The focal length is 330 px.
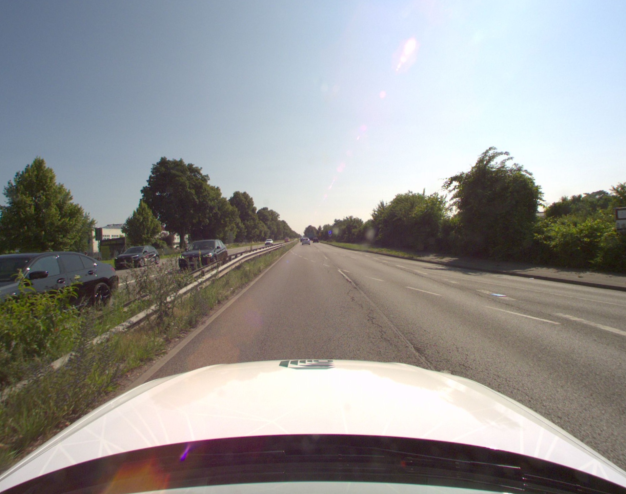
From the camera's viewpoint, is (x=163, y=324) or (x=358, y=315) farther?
(x=358, y=315)

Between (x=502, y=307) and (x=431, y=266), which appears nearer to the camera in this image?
(x=502, y=307)

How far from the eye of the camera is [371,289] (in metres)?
9.70

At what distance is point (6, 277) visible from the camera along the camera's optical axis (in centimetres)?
659

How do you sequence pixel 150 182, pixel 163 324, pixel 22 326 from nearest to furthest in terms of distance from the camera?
1. pixel 22 326
2. pixel 163 324
3. pixel 150 182

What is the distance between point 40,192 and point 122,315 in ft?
110

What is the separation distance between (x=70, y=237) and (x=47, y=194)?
4661 mm

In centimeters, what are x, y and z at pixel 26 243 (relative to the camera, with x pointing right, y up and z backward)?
(-2654, 36, -2946)

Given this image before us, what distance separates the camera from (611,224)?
15.0m

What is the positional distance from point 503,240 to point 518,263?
2300mm

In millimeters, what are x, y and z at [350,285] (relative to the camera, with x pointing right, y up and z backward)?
(1167, -1193, -10500)

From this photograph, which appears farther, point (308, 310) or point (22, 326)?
point (308, 310)

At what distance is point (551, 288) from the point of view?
35.5ft

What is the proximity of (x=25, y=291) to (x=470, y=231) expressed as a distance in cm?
2222

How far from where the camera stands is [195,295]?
6.75m

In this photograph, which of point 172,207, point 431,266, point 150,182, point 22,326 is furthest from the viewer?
point 150,182

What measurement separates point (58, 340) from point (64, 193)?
117 ft

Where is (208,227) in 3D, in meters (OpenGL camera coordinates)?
(-22.62, 4.11, -69.75)

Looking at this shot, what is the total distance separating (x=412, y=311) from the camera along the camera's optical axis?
6849 mm

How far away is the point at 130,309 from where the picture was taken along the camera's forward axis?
581cm

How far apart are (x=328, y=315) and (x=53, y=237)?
113 feet

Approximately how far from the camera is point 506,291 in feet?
31.7

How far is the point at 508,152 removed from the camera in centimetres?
1966
